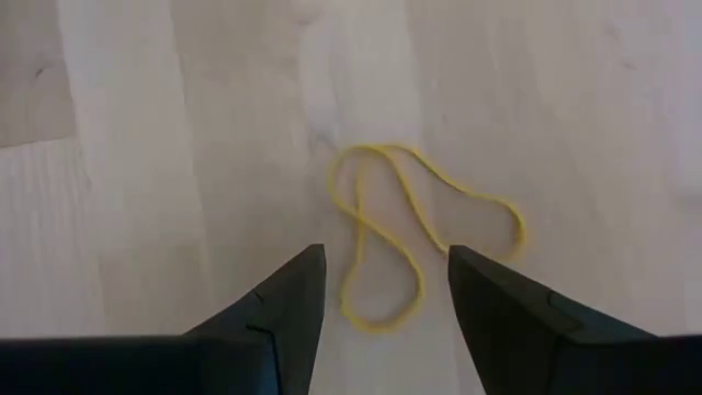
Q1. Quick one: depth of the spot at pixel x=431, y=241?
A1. roughly 0.147 m

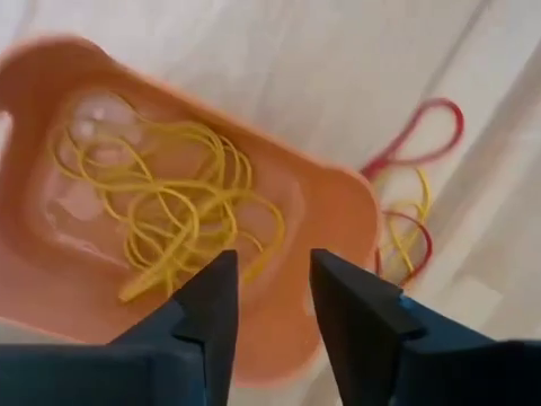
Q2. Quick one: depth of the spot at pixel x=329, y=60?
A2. roughly 0.196 m

